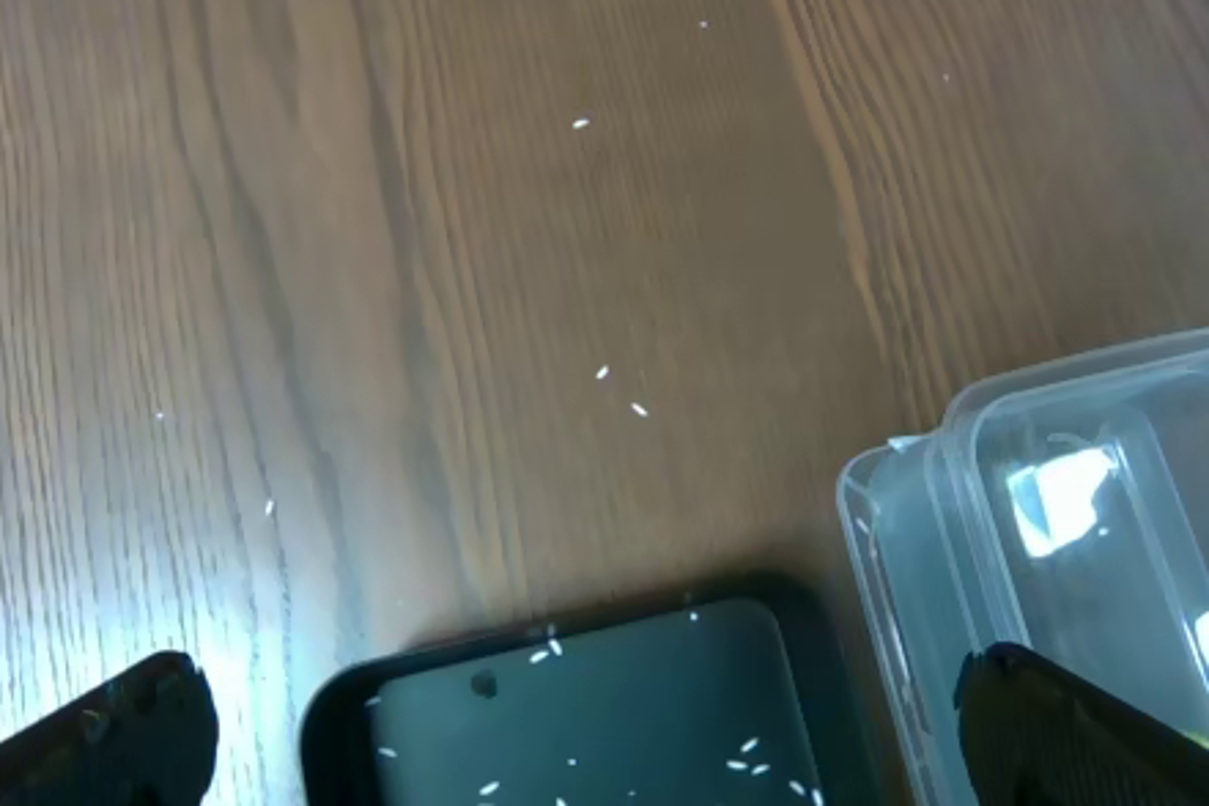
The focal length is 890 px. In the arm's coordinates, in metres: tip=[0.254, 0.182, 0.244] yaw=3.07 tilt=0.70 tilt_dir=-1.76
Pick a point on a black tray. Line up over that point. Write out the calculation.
Black tray: pixel (588, 714)
Where the gripper would land: (509, 627)
Gap right in the picture ≈ 0.030 m
Gap up in the picture ≈ -0.031 m
Picture right, in the arm's axes = (cos(yaw), sin(yaw)) = (cos(3.07), sin(3.07)) = (-0.997, 0.072)
Picture up, in the arm's axes = (-sin(yaw), cos(yaw)) = (-0.072, -0.997)
Move = gap right · picture right + gap up · picture up = 0.030 · (-0.997, 0.072) + (-0.031) · (-0.072, -0.997) = (-0.028, 0.033) m
New position = tip + move = (0.254, 0.182) + (-0.028, 0.033) = (0.226, 0.215) m
Distance to move = √((-0.028)² + 0.033²) = 0.043 m
Already lined up (within 0.02 m)? 0.043 ≥ 0.02, so no
